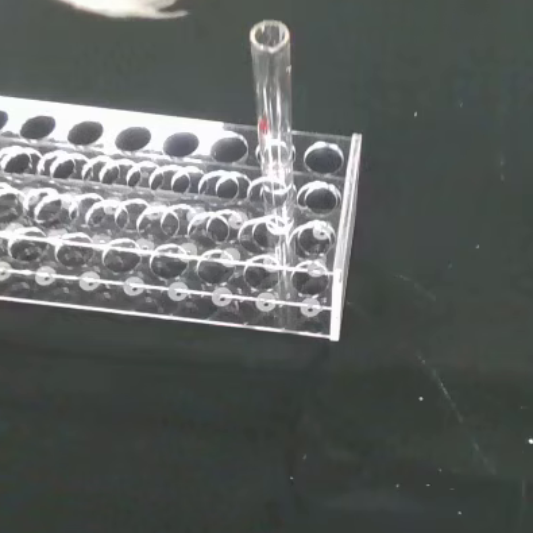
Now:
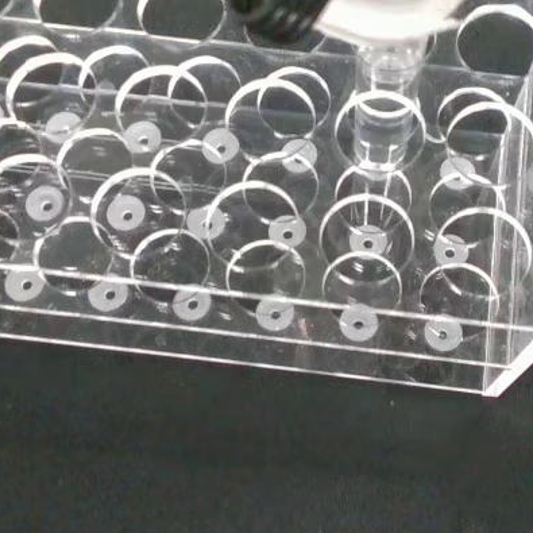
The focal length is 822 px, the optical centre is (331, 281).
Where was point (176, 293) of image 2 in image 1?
[170, 287]
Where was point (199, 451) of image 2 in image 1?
[178, 365]
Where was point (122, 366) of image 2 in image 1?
[139, 323]
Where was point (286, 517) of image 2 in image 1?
[222, 397]
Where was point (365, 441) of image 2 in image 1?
[265, 362]
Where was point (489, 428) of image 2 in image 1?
[331, 356]
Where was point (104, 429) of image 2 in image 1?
[129, 353]
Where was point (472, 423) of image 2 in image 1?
[323, 353]
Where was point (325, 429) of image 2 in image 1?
[245, 355]
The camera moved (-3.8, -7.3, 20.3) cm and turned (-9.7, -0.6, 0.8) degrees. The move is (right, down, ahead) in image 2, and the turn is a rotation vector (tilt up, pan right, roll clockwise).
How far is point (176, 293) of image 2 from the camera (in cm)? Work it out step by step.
Same point in image 1: (170, 287)
Lens distortion: small
Without the rotation = (170, 287) rotated by (9.7, 0.6, -0.8) degrees = (176, 149)
Parallax in y = 149 - 293 = -144 px
Pixels from centre = 149 - 281 = -132 px
Depth = (focal length * move down - pixels from centre * move ahead) / parallax = (822 * (-7.3) - (-132) * 20.3) / (-144) = (-6000.6 - (-2679.6)) / (-144) = -3321 / (-144) = 23.1 cm
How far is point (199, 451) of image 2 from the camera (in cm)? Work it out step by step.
Same point in image 1: (178, 365)
Lens distortion: small
Without the rotation = (178, 365) rotated by (9.7, 0.6, -0.8) degrees = (188, 227)
Parallax in y = 227 - 451 = -224 px
Pixels from centre = 227 - 281 = -54 px
Depth = (focal length * move down - pixels from centre * move ahead) / parallax = (822 * (-7.3) - (-54) * 20.3) / (-224) = (-6000.6 - (-1096.2)) / (-224) = -4904.4 / (-224) = 21.9 cm
